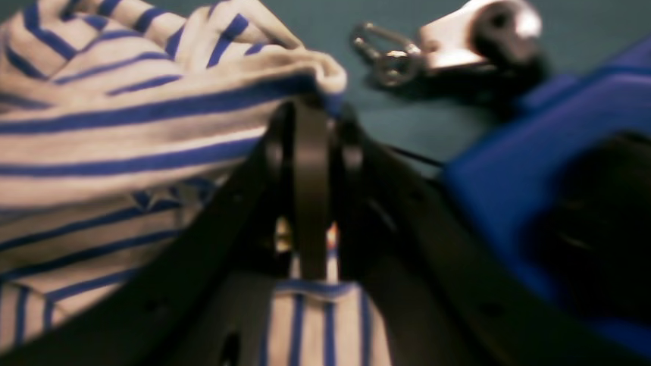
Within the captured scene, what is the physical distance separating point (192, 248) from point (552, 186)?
0.433 ft

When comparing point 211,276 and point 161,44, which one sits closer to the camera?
point 211,276

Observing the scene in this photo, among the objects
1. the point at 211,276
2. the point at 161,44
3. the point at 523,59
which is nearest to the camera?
the point at 211,276

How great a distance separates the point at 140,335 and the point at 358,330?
5.67 inches

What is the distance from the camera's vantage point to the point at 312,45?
0.20m

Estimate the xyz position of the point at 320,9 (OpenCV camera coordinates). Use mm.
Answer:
(-2, -83, 194)

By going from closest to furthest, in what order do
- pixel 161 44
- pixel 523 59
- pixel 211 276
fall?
pixel 211 276 → pixel 523 59 → pixel 161 44

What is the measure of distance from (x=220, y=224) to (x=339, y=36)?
14.4 centimetres

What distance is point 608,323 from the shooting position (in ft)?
0.50

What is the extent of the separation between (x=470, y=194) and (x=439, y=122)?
4.6 cm

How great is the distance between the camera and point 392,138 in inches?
7.72

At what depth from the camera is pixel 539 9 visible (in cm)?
17.4

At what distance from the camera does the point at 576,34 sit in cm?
17.3

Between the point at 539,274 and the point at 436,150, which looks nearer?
the point at 539,274

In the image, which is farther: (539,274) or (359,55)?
(359,55)

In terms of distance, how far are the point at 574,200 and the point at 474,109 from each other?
0.07 metres

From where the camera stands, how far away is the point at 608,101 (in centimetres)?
14.3

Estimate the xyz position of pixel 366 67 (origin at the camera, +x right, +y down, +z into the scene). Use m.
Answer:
(0.019, -0.055, 0.193)

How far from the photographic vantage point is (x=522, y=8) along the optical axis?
0.510 feet

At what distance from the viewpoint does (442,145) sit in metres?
0.19

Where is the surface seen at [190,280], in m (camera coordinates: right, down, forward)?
(-0.020, 0.015, 0.063)

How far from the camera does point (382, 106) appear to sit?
0.20m

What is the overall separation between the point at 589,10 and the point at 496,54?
0.174ft
